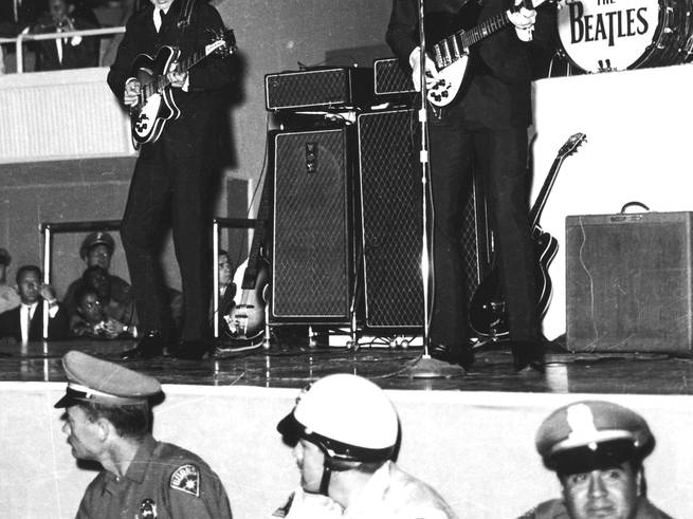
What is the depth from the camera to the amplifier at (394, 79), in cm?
692.6
